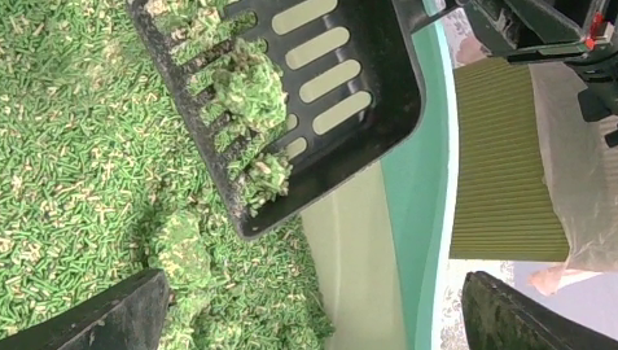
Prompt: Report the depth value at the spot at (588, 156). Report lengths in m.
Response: 0.401 m

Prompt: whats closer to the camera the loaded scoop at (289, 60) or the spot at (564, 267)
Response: the loaded scoop at (289, 60)

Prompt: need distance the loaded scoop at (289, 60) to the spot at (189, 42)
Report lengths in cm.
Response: 4.9 cm

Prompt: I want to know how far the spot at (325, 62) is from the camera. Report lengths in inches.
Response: 9.7 in

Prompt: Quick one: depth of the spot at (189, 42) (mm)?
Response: 200 mm

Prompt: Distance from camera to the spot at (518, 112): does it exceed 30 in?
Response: no

